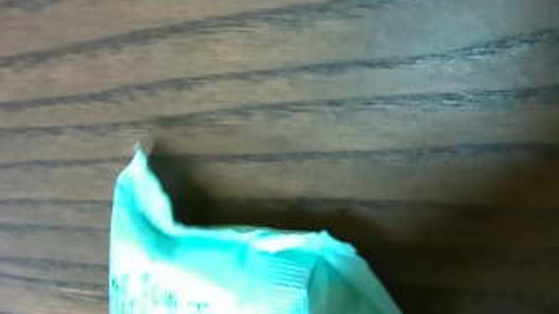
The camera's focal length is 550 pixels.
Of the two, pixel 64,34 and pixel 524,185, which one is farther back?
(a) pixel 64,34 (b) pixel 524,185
a
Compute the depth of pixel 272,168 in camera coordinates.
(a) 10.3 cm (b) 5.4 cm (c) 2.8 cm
a
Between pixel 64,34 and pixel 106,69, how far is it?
1.1 cm.
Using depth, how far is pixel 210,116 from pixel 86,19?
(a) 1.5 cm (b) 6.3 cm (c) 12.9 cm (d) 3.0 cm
d
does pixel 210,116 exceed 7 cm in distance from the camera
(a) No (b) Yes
b
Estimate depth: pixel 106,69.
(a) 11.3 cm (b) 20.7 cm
a
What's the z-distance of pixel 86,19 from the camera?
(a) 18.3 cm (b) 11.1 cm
b
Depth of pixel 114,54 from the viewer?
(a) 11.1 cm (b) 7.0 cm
a
